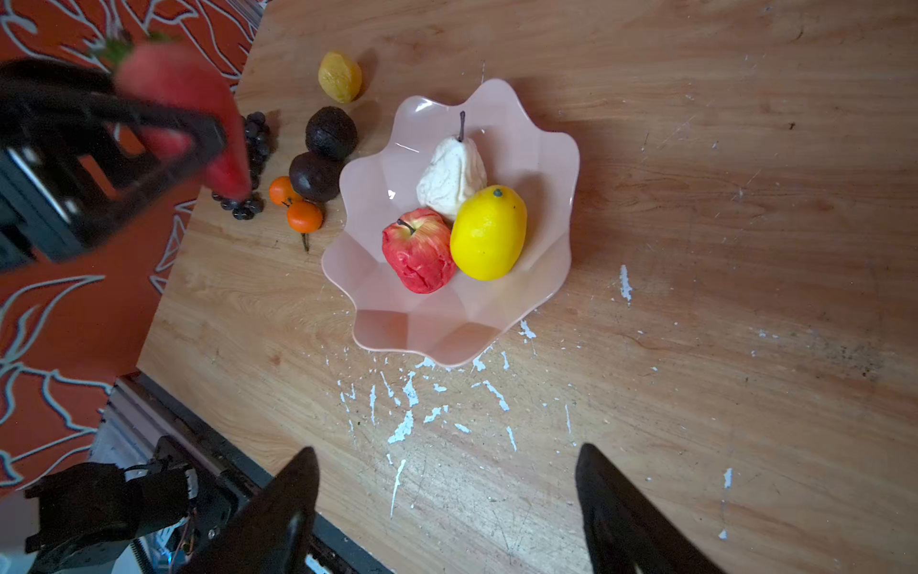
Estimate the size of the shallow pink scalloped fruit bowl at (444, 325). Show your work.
True size ≈ 23.8 cm
Edges: (426, 356), (485, 83)
Size in the image = √((485 - 426)² + (356 - 83)²) = 279 px
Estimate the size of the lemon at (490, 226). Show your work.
True size ≈ 7.4 cm
Edges: (474, 278), (503, 186)
Size in the image = √((503 - 474)² + (278 - 186)²) = 96 px
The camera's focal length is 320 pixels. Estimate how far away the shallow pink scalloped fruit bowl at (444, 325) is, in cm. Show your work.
Distance from the camera = focal length × true size / size in the image = 320 × 23.8 / 279 = 27.3 cm
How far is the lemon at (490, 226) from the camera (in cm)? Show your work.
Distance from the camera = focal length × true size / size in the image = 320 × 7.4 / 96 = 24.7 cm
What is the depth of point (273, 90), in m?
0.577
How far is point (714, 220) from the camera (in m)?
0.253
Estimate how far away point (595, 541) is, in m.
0.083
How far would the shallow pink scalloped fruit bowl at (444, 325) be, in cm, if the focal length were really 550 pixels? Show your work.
Distance from the camera = focal length × true size / size in the image = 550 × 23.8 / 279 = 46.9 cm
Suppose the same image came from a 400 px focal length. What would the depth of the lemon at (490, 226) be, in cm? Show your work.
Distance from the camera = focal length × true size / size in the image = 400 × 7.4 / 96 = 30.8 cm
